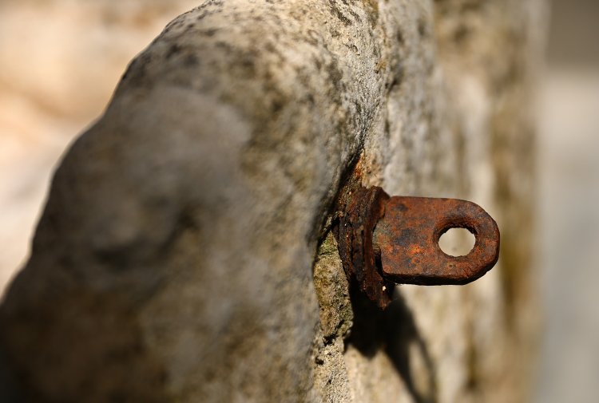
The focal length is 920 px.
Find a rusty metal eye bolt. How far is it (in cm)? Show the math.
Pixel: (410, 241)
Opposite edges: (336, 238), (497, 246)
Apparent span = √((497 − 336)² + (246 − 238)²) = 161 px
Physical span ≈ 7.0 cm
Depth = focal length × physical span ÷ apparent span = 920 × 7.0 ÷ 161 = 40.0 cm
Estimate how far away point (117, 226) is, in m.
0.32
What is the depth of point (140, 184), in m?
0.32
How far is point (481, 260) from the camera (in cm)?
39.2
